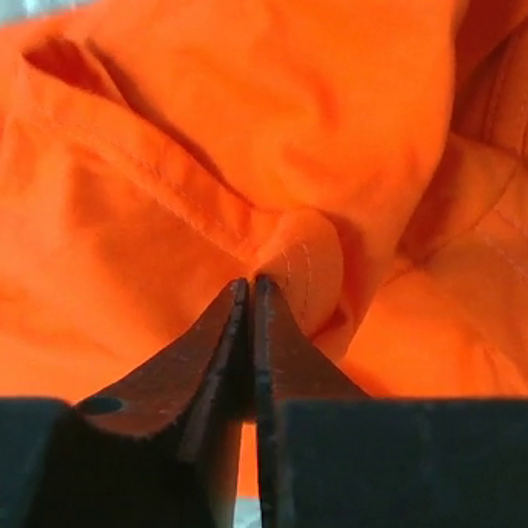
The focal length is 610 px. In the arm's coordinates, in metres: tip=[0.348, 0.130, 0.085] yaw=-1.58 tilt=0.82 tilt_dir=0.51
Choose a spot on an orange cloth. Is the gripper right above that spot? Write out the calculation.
Orange cloth: pixel (300, 97)
Going straight down, the gripper lands at: (357, 240)
Error right in the picture ≈ -0.001 m
Error up in the picture ≈ 0.048 m
Picture right, in the arm's axes = (cos(yaw), sin(yaw)) = (cos(-1.58), sin(-1.58)) = (-0.009, -1.000)
Picture up, in the arm's axes = (-sin(yaw), cos(yaw)) = (1.000, -0.009)
Move = error right × picture right + error up × picture up = -0.001 × (-0.009, -1.000) + 0.048 × (1.000, -0.009) = (0.048, 0.001) m
New position = tip + move = (0.348, 0.130) + (0.048, 0.001) = (0.396, 0.131) m
Length of the move = √(0.048² + 0.001²) = 0.048 m
Lined up (within 0.02 m)? 0.048 ≥ 0.02, so no
